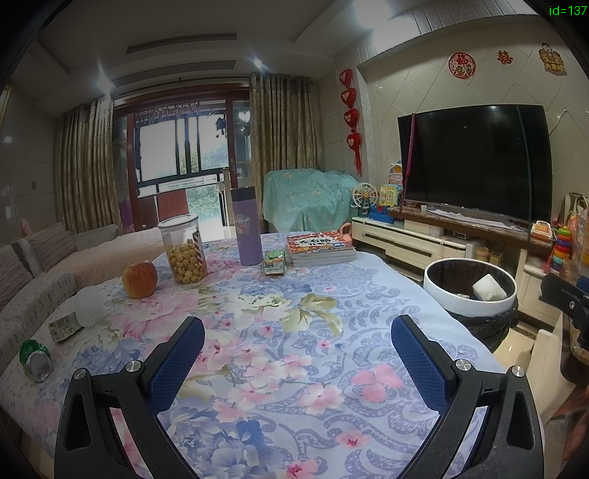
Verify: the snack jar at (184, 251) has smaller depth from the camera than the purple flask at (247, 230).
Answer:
Yes.
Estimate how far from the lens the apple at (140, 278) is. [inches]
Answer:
15.7
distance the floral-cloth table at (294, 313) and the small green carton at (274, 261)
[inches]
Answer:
6.9
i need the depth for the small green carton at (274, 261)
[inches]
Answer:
19.4
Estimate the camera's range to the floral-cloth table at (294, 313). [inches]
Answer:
13.4
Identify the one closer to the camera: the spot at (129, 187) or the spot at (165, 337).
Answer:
spot at (165, 337)
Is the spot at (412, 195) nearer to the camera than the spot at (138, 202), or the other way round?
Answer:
spot at (412, 195)
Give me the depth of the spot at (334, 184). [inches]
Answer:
84.1
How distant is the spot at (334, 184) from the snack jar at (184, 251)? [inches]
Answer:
74.5
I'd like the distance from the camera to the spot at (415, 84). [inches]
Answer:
52.4
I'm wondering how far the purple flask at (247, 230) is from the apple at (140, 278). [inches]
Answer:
10.9
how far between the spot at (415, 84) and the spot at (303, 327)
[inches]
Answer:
82.3
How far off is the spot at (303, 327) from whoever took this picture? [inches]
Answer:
12.1
